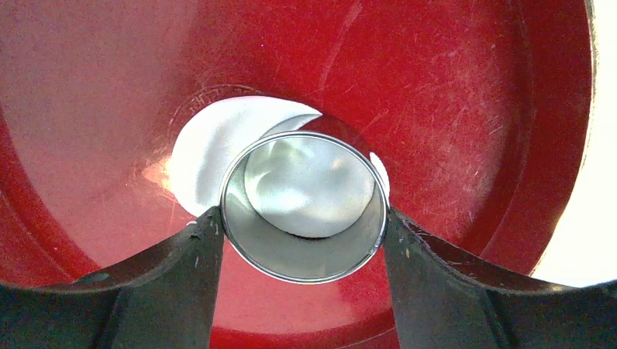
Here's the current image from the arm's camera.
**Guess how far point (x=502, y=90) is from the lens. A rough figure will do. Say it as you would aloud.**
six inches

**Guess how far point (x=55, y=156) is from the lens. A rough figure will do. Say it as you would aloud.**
seven inches

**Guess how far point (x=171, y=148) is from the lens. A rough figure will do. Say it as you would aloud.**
seven inches

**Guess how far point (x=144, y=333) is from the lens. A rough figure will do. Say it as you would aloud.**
three inches

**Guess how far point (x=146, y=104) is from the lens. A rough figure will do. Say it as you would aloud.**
six inches

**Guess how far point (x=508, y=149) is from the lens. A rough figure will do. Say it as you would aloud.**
six inches

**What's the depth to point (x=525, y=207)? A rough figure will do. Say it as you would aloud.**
six inches

